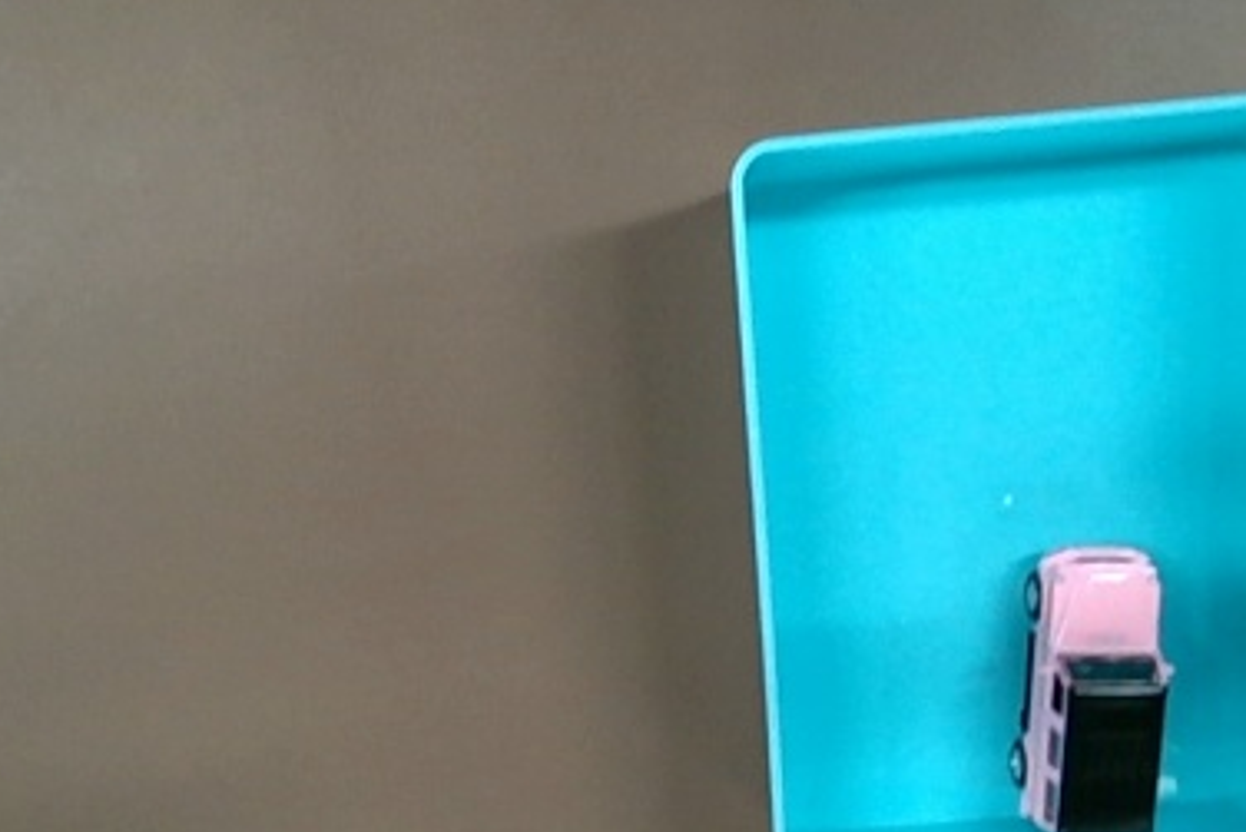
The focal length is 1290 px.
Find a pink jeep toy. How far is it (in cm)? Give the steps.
Location: (1088, 744)
Edge pixels: (1027, 688), (1165, 699)
Apparent span = sqrt((1165 - 1027)^2 + (699 - 688)^2) = 138 px
True span: about 5.8 cm
Distance = focal length * true span / apparent span = 1290 * 5.8 / 138 = 54.2 cm
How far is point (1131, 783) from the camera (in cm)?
55.1
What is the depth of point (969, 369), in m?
0.559
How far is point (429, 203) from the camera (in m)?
0.549
